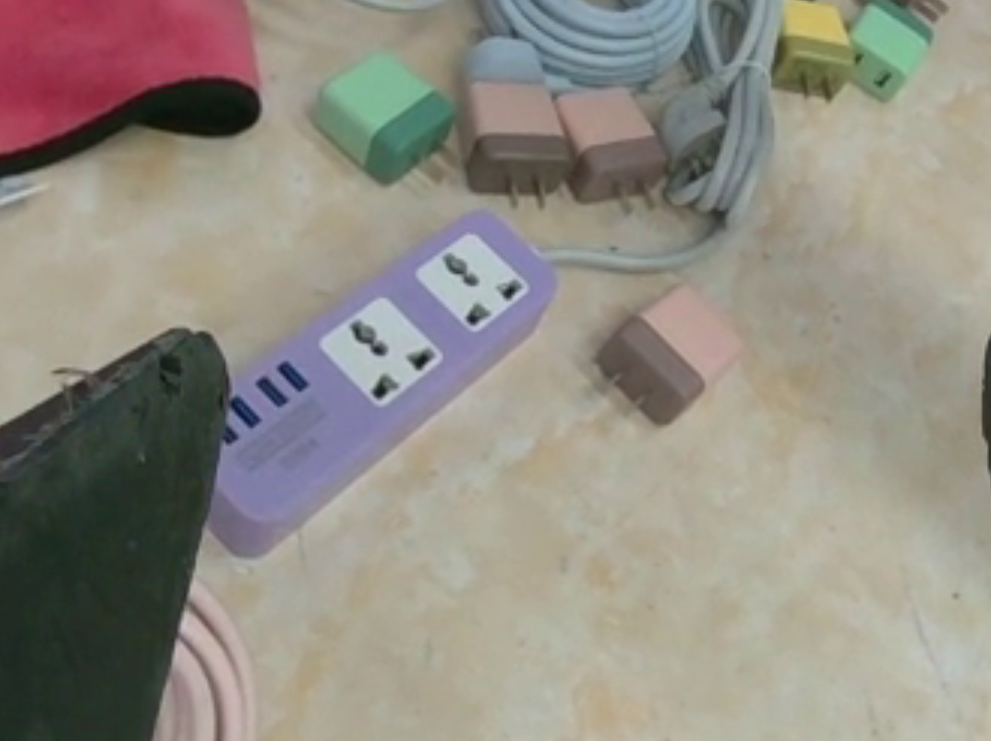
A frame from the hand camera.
[request] If this photo were rotated 90 degrees clockwise, would the plug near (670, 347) end up nearer the top or bottom?
[reply] bottom
[request] Numbering them 1 and 2 from the left in this photo, which gets number 1, the plug or the purple power strip?
[reply] the purple power strip
